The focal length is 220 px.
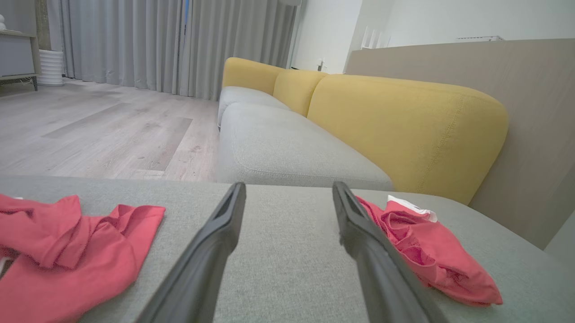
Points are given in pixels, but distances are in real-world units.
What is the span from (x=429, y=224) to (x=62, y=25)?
4162mm

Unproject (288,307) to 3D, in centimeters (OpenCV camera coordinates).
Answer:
(0.0, 12.3, 19.7)

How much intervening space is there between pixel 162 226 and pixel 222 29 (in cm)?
357.2

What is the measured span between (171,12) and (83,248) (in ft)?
12.121

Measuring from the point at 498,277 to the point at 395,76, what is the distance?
4.147 ft

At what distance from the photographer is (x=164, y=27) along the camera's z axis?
2.855 metres

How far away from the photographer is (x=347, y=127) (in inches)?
44.61

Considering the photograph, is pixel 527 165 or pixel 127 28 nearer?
pixel 527 165

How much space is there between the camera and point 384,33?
1.762m

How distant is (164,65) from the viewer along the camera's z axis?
3035 millimetres

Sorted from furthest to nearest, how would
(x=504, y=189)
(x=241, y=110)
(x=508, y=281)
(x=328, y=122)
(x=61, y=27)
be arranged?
(x=61, y=27)
(x=328, y=122)
(x=241, y=110)
(x=504, y=189)
(x=508, y=281)

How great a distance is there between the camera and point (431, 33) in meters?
1.365

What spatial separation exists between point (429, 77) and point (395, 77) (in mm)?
240

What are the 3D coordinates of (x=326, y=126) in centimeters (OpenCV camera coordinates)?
(23.4, -27.9, 135.8)

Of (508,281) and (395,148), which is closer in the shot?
(508,281)

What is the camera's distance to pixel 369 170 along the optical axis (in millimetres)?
740

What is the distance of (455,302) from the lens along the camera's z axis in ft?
0.793

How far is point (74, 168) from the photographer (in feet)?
3.203

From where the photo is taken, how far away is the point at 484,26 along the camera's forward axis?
106.9 centimetres

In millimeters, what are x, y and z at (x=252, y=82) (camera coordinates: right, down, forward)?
(-432, -1070, 2624)

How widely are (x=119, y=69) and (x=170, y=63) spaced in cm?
66.8

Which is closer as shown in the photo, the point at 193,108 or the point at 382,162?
the point at 382,162

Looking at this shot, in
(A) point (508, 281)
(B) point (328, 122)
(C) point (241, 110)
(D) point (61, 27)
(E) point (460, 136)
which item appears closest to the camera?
(A) point (508, 281)
